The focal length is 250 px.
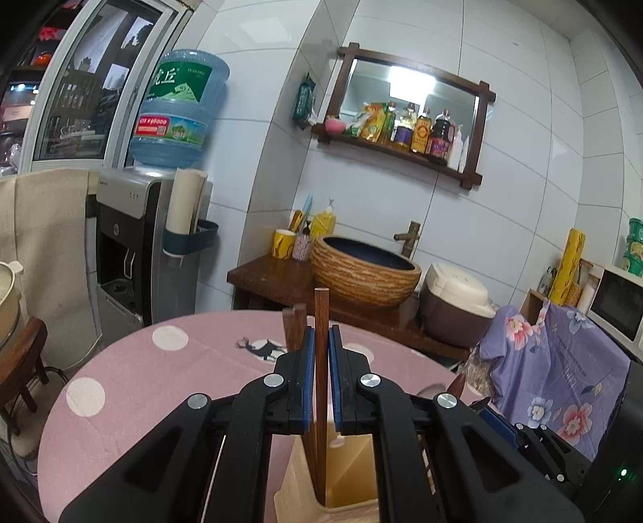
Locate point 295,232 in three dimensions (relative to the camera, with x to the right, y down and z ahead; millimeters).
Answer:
(-112, -159, 1023)

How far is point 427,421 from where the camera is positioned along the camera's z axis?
6.4 cm

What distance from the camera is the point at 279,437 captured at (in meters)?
0.266

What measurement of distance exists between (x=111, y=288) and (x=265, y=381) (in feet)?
3.050

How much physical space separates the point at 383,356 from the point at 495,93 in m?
1.244

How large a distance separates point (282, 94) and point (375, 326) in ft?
2.513

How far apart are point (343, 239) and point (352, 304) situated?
1.044 ft

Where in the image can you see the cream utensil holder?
(350, 482)

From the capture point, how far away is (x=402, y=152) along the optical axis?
0.867 meters

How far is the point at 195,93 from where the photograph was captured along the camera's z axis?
19.68 inches

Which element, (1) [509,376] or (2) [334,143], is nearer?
(1) [509,376]

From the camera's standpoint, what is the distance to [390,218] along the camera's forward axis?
1034mm

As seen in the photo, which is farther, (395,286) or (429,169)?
(429,169)

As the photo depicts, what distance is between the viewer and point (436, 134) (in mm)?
805

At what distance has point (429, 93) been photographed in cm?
84.0

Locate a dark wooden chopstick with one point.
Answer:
[320, 321]

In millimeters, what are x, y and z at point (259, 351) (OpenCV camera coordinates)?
(-114, 150, 427)

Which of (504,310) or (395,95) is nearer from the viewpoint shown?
(504,310)

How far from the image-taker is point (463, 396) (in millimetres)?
418
